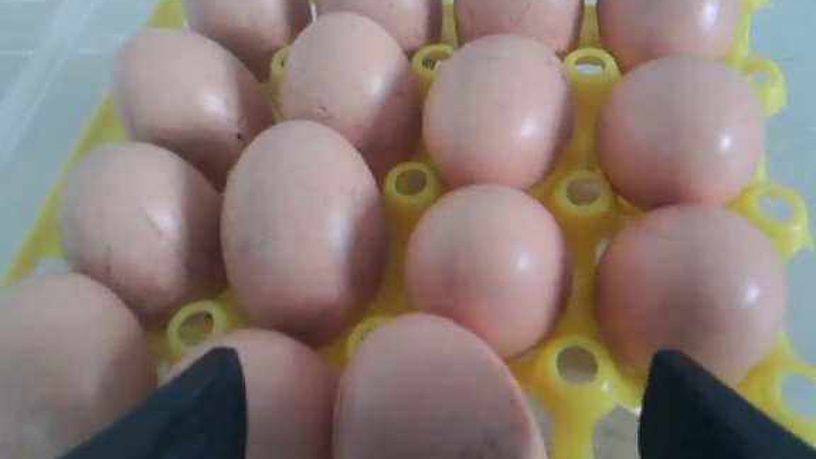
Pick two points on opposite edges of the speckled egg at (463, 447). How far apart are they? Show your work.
Real size ≈ 4.3 cm
Endpoints: (333, 447), (544, 447)
Apparent size = 544 − 333 = 211 px
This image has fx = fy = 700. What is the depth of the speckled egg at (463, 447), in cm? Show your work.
Distance from the camera = focal length × real size ÷ apparent size = 700 × 4.3 ÷ 211 = 14.3 cm
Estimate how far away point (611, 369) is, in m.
0.17
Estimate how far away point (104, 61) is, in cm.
31.6
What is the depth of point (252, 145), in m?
0.18
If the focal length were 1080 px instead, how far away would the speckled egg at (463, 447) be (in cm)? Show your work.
Distance from the camera = focal length × real size ÷ apparent size = 1080 × 4.3 ÷ 211 = 22.0 cm
